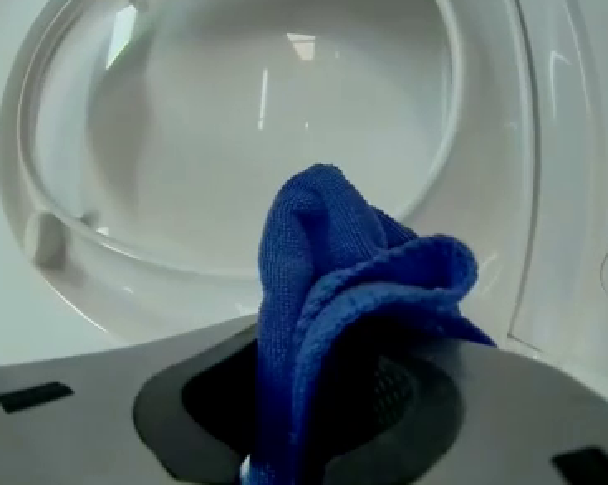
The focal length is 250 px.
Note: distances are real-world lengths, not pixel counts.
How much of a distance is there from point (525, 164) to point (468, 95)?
66mm

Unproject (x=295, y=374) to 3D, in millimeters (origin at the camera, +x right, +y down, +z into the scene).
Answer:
(-3, 47, 87)

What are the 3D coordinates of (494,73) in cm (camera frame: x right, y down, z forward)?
(13.4, -10.8, 12.0)

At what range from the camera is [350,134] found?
17.5 cm

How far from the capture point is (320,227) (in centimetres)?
9.6

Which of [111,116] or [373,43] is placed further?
[111,116]

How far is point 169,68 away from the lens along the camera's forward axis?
0.18m

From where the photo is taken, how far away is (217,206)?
196mm

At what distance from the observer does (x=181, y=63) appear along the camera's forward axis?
175 millimetres

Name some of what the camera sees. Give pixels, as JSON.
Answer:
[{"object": "raised seat", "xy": [57, 141]}]

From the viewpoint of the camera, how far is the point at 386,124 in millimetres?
171

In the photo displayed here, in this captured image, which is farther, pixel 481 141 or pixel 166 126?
pixel 166 126

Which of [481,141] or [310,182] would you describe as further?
[481,141]

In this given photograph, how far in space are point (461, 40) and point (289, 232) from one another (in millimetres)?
205

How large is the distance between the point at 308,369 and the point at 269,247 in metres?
0.05

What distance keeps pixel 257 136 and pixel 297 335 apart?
15.3 centimetres

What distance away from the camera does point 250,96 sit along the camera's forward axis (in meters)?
0.18

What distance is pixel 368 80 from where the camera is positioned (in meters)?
0.16
